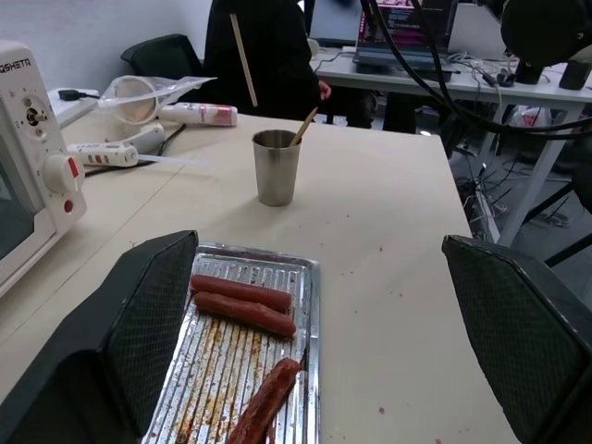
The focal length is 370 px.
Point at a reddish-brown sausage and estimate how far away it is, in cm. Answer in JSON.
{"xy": [253, 314], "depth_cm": 29.7}
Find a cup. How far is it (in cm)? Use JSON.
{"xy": [276, 159], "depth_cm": 42.6}
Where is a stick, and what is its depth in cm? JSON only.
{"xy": [305, 124], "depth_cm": 44.8}
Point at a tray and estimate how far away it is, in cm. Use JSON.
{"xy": [223, 358], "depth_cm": 27.6}
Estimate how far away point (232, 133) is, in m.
0.677
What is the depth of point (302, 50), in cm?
93.2
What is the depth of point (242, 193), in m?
0.493
